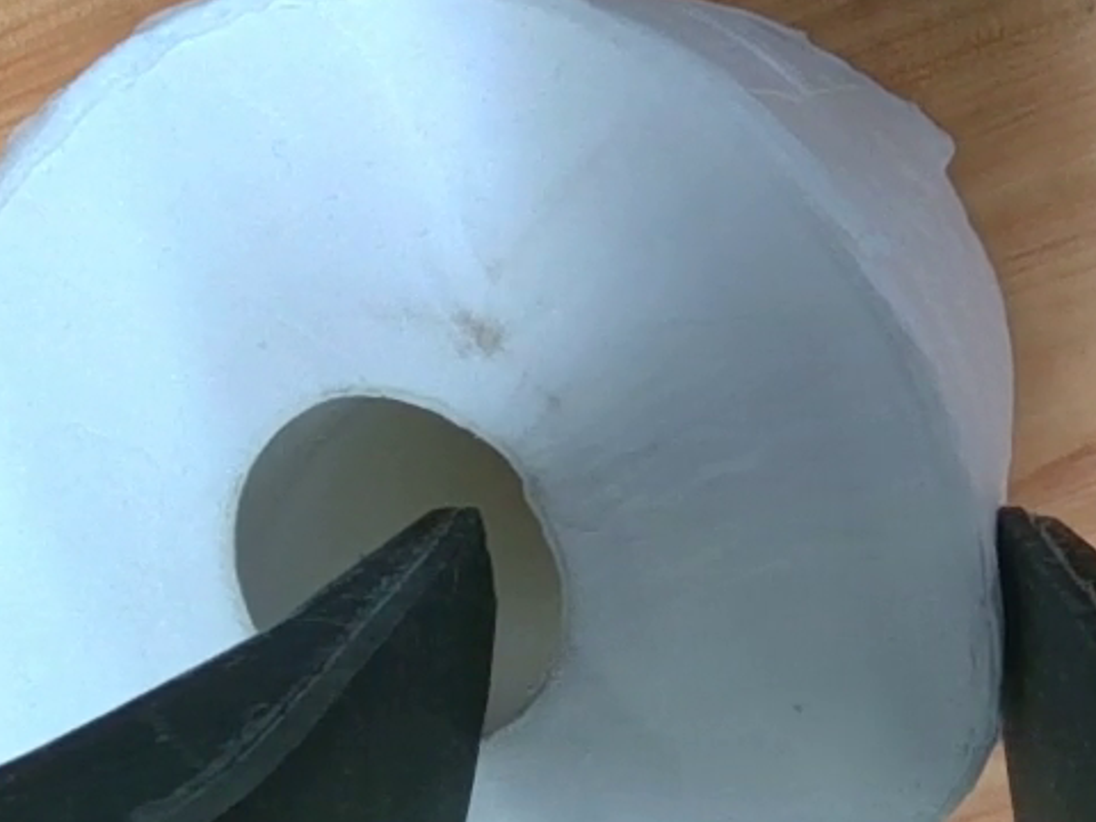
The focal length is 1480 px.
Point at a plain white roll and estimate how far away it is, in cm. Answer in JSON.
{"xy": [325, 243], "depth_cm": 13.4}
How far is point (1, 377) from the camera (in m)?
0.14
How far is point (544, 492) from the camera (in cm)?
13.5
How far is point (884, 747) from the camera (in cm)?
13.4
